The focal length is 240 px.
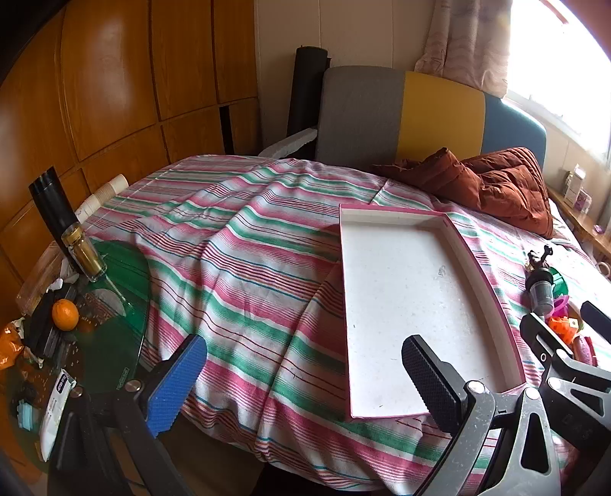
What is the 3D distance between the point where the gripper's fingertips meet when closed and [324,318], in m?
0.109

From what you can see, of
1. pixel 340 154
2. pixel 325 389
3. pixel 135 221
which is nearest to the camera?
pixel 325 389

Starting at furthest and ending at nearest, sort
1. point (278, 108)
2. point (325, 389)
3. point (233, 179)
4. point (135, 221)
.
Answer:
point (278, 108) > point (233, 179) > point (135, 221) > point (325, 389)

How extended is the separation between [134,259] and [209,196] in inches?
8.15

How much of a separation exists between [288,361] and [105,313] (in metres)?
0.275

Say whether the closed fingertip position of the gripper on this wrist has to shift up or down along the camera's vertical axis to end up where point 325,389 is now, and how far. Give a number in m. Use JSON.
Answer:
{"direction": "down", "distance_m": 0.072}

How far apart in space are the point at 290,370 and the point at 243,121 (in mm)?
1359

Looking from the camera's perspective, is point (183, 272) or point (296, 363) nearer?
point (296, 363)

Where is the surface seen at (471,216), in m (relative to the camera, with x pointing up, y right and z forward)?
(0.104, 0.351, 0.390)

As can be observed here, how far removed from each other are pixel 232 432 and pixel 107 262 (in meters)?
0.370

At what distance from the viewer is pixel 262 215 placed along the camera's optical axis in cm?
39.3

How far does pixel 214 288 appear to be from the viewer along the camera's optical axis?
26.2cm

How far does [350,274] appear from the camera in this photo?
0.922 feet

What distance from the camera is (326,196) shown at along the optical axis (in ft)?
1.419

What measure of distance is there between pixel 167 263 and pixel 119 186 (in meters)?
0.559

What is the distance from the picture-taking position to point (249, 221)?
376 mm

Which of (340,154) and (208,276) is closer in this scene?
(208,276)

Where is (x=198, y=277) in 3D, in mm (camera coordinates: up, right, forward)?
(-14, -136, 284)

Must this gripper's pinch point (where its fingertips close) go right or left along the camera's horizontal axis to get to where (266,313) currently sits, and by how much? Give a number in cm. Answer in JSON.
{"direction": "left", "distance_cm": 3.9}

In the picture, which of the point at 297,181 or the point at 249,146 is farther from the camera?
the point at 249,146

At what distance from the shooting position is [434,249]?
12.26 inches

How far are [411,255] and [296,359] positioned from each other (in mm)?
212

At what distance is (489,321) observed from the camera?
0.209m

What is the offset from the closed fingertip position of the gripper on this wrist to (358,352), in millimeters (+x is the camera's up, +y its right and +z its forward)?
(-46, 52, 77)

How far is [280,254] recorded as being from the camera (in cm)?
31.7

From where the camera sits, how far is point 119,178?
56.1 centimetres

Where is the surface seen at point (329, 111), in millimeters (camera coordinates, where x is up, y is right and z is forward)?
(711, 118, 901)
